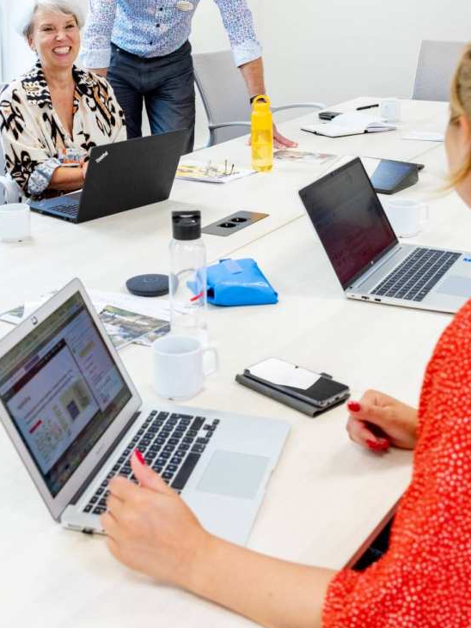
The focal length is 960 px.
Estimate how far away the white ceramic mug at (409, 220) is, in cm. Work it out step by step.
Endpoints: (385, 212), (428, 212)
Physical size: about 10.6 cm
Size in the image = 428 - 385 = 43 px
Depth = focal length * physical size / size in the image = 960 * 10.6 / 43 = 236.7 cm
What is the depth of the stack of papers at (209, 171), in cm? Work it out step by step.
Endpoints: (176, 172), (252, 172)
Physical size: about 24.2 cm
Size in the image = 252 - 176 = 76 px
Depth = focal length * physical size / size in the image = 960 * 24.2 / 76 = 305.7 cm
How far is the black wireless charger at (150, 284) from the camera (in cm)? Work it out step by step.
Endpoints: (125, 286), (169, 286)
Physical size: about 9.1 cm
Size in the image = 169 - 125 = 44 px
Depth = focal length * physical size / size in the image = 960 * 9.1 / 44 = 198.5 cm
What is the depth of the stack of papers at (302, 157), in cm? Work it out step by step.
Endpoints: (274, 154), (337, 160)
Physical size: about 21.6 cm
Size in the image = sqrt((337 - 274)^2 + (160 - 154)^2) = 63 px
Depth = focal length * physical size / size in the image = 960 * 21.6 / 63 = 329.1 cm
